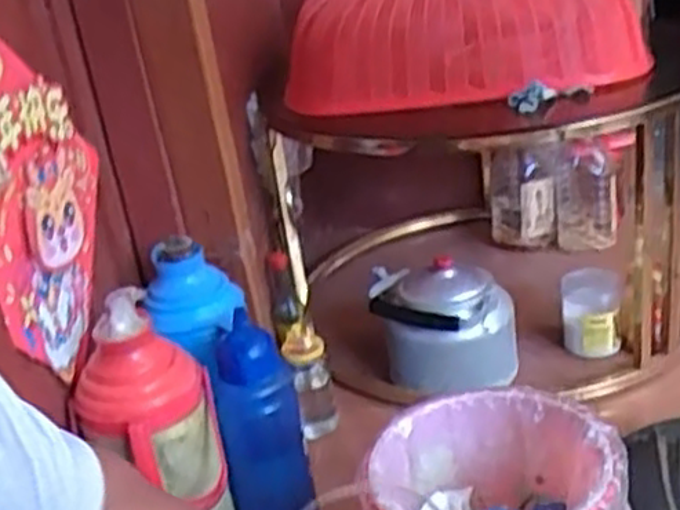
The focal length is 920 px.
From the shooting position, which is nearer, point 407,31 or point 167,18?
point 167,18

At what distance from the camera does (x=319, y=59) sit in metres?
1.327

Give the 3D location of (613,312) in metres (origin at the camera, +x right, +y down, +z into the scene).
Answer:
(0.433, 0.091, 1.446)

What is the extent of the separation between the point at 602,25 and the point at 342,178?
822mm

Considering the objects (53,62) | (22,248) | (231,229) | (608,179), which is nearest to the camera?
(22,248)

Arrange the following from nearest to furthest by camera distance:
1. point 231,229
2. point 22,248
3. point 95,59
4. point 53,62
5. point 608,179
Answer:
1. point 22,248
2. point 53,62
3. point 95,59
4. point 231,229
5. point 608,179

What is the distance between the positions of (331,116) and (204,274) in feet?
0.972

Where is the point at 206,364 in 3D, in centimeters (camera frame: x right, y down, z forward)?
(-16.4, 13.4, 113.1)

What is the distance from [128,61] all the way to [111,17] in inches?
2.36

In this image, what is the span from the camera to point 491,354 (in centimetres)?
137.0

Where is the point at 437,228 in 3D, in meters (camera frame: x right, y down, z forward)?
(0.204, -0.056, 1.907)

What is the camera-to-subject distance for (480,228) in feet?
6.301

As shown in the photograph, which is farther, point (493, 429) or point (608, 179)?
point (608, 179)

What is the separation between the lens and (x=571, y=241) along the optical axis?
1789mm

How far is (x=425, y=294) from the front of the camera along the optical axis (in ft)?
4.621

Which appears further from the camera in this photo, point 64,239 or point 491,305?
point 491,305

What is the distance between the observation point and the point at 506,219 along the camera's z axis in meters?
1.851

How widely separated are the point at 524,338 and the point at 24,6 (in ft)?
3.072

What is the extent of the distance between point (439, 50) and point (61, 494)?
42.96 inches

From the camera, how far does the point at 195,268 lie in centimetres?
119.8

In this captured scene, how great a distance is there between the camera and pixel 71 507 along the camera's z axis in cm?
36.9

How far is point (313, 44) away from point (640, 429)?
0.728m

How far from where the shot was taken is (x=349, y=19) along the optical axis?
52.09 inches
